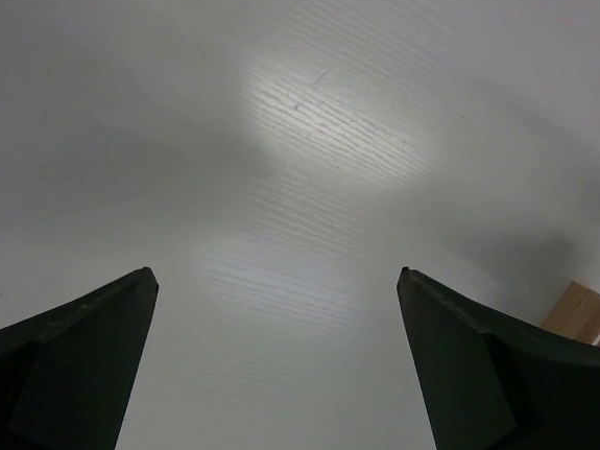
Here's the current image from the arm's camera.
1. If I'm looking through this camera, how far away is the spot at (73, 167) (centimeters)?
20.4 cm
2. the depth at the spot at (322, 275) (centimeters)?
27.2 cm
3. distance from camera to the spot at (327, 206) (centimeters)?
25.2 cm
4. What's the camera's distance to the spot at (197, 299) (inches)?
10.0 in
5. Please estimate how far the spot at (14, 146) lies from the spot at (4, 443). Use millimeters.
167 mm
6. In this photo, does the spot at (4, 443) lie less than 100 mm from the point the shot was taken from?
yes
